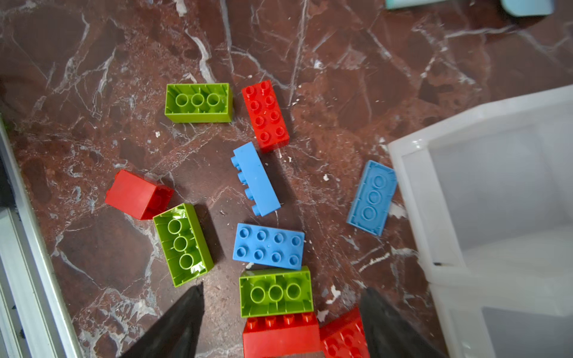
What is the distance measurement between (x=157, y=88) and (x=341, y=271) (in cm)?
27.5

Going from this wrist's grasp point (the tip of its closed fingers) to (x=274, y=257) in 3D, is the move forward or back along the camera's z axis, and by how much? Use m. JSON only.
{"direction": "forward", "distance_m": 0.092}

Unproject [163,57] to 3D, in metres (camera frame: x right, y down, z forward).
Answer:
(-0.135, -0.135, 0.236)

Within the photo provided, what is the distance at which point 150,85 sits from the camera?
0.232 m

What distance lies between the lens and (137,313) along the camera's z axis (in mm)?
198

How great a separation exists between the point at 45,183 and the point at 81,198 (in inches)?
1.75

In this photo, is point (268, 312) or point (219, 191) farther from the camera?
point (219, 191)

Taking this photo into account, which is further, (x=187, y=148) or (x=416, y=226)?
(x=187, y=148)

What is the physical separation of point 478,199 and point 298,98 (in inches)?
8.23

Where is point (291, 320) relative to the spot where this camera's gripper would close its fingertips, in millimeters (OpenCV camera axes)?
(11, 61, 77)

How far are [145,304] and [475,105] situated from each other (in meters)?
0.400

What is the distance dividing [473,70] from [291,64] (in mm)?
207

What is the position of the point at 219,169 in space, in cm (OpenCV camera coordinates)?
(-6.4, -1.1, 21.7)

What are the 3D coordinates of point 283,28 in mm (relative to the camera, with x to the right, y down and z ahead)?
(5, -169, 239)

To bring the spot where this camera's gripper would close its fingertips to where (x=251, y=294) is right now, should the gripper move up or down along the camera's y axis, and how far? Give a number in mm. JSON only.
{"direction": "down", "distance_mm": 45}

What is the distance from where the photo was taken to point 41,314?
19.8 centimetres

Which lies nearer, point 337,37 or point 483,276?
point 483,276

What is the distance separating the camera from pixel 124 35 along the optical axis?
0.791ft

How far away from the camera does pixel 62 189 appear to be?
0.216 m

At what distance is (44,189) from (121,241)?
0.104 m

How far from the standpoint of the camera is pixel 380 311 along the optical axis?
0.074 metres

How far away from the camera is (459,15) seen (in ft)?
0.782

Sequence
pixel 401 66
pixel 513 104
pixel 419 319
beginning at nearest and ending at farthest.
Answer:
1. pixel 513 104
2. pixel 419 319
3. pixel 401 66

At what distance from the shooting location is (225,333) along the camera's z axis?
19.5 cm

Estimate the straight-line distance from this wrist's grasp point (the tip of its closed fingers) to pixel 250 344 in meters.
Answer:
0.105

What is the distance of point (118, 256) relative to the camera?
206mm

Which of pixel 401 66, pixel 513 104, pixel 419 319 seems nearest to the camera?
pixel 513 104
